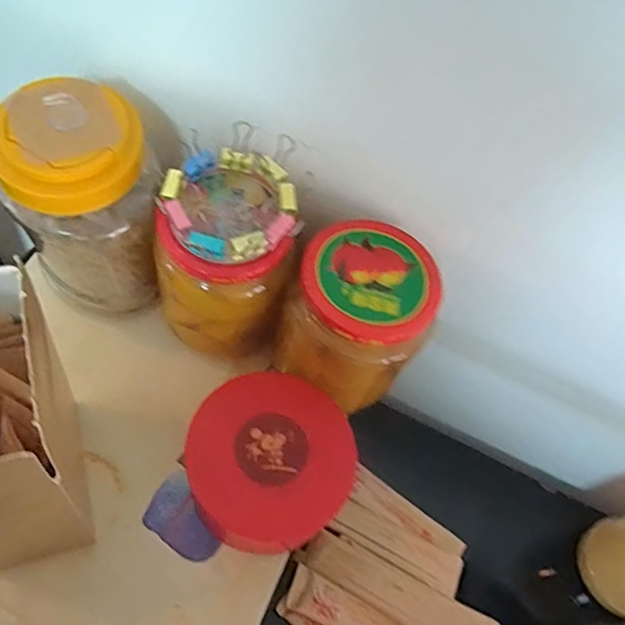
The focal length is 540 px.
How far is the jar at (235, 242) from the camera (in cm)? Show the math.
Edges: (236, 124), (235, 356)
Real size ≈ 15.5 cm
Apparent size = √((236 − 235)² + (356 − 124)²) = 232 px
Distance = focal length × real size ÷ apparent size = 540 × 15.5 ÷ 232 = 36.1 cm
